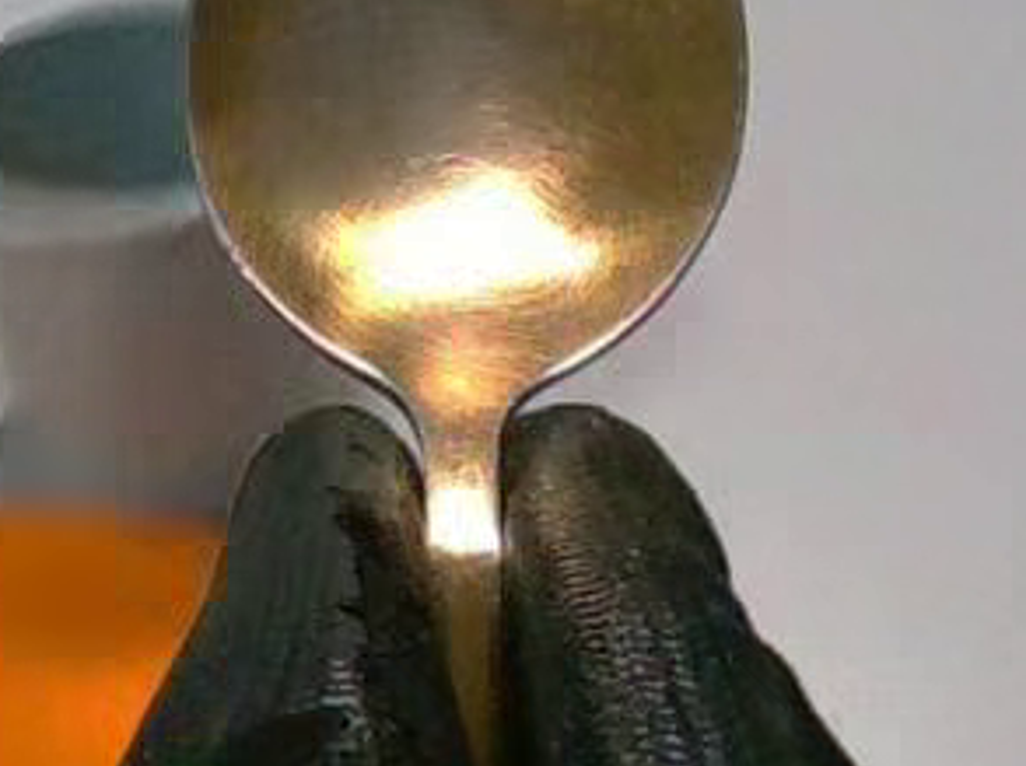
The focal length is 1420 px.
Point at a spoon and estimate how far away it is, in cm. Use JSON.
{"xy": [467, 29], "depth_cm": 11.5}
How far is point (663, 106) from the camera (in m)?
0.11
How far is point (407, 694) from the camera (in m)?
0.07
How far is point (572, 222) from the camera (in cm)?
11.2
